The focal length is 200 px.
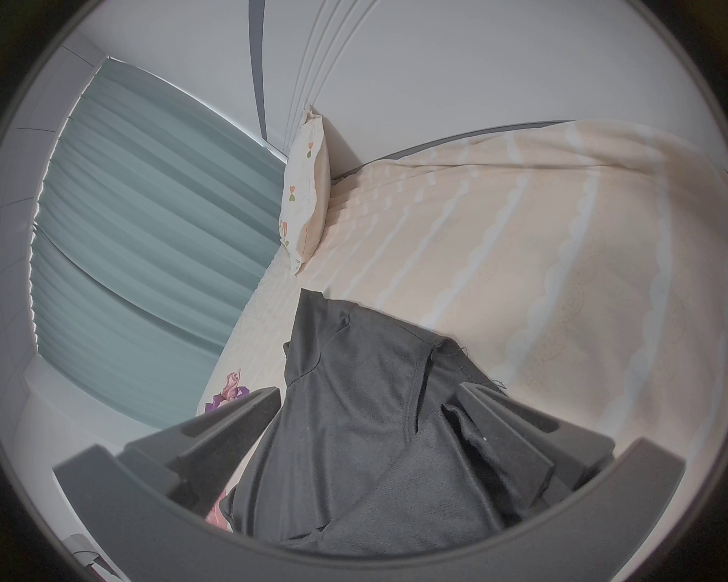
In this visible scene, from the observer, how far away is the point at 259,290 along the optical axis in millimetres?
953

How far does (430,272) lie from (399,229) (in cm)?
11.3

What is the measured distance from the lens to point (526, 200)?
15.5cm

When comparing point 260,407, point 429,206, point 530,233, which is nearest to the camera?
point 260,407

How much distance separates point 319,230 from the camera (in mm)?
518

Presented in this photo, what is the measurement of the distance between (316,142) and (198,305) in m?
1.483

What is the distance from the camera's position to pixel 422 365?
0.149 m

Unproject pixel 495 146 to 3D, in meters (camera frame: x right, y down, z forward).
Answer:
(0.168, -0.185, 0.185)

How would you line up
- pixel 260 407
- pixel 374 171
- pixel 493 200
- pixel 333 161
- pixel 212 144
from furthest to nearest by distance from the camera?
pixel 212 144, pixel 333 161, pixel 374 171, pixel 493 200, pixel 260 407

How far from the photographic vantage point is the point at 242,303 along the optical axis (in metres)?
1.378

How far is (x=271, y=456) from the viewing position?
24.5 cm

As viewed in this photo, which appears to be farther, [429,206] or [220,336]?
[220,336]

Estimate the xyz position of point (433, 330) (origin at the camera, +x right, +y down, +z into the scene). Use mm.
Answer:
(64, 36, 169)

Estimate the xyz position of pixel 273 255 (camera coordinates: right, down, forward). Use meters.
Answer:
(-0.671, -0.267, 1.385)

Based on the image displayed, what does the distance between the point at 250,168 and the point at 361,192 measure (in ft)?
3.838

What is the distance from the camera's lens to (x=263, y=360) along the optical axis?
0.442 m

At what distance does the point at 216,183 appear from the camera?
3.414ft

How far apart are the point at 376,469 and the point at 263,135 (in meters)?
1.291

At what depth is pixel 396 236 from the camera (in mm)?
287

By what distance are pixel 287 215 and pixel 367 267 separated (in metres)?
0.360

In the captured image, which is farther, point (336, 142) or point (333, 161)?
point (333, 161)

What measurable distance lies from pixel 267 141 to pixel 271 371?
115.1 centimetres

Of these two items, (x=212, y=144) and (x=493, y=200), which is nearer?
(x=493, y=200)
